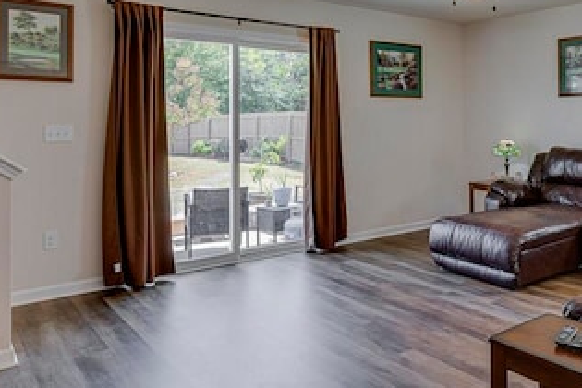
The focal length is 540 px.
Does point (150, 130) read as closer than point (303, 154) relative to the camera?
Yes

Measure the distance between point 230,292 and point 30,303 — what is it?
1.36m

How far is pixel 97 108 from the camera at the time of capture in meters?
4.47

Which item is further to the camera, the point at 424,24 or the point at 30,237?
the point at 424,24

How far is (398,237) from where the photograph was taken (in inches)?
231

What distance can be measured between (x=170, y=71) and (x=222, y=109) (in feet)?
1.78

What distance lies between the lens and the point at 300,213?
5.45 meters

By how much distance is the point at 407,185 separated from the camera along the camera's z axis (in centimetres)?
612

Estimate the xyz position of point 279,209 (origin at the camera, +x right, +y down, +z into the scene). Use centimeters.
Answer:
(-7, 13, 536)

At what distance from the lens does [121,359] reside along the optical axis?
10.7 feet

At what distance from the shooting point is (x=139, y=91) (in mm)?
4436

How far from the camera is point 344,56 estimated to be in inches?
216

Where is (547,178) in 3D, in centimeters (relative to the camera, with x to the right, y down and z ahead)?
(262, -15, 510)

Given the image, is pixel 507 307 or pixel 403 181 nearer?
pixel 507 307

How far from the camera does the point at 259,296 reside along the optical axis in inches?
164

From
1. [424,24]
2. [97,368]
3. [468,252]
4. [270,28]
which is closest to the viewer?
[97,368]

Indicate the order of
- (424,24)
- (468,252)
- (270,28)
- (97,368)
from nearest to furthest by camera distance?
(97,368) < (468,252) < (270,28) < (424,24)

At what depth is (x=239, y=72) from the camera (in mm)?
4952

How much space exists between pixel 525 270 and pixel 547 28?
3006 mm

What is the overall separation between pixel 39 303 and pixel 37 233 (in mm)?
493

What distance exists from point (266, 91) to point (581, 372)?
13.8 feet

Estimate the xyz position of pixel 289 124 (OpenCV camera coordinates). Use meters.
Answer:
(0.01, -0.69, 5.28)

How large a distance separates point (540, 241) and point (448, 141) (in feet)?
8.92
